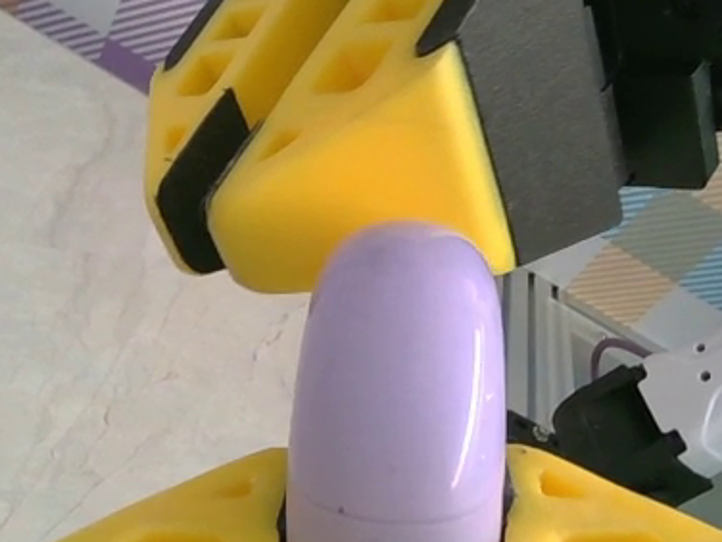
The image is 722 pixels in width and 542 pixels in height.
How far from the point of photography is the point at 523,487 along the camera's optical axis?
0.249ft

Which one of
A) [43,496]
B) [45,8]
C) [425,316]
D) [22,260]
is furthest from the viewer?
[45,8]

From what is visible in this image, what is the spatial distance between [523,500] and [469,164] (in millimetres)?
42

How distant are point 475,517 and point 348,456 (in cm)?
1.2

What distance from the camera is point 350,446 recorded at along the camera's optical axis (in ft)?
0.210

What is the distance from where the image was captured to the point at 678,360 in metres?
0.429

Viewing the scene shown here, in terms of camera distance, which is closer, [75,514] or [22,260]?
[75,514]

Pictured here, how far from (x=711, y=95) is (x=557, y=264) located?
66.1cm

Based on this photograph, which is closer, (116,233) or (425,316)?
(425,316)

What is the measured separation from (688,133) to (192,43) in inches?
3.56

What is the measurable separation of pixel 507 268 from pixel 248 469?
4.5 cm

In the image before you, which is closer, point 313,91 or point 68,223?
point 313,91

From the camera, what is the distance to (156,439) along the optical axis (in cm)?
44.6

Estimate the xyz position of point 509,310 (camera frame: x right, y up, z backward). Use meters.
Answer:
(0.142, -0.037, -0.720)

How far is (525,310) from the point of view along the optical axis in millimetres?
733

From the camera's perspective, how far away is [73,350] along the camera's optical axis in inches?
18.05

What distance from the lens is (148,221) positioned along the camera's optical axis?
56.1 centimetres

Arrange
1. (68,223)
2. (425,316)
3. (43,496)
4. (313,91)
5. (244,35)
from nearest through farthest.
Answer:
(425,316), (313,91), (244,35), (43,496), (68,223)

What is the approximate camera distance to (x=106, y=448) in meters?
0.427

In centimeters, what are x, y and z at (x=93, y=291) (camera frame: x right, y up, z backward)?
(-17.2, -1.2, -49.3)

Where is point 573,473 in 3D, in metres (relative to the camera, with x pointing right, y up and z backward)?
(0.022, -0.021, -0.079)

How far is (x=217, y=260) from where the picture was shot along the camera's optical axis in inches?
4.48

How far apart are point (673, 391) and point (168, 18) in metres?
0.544
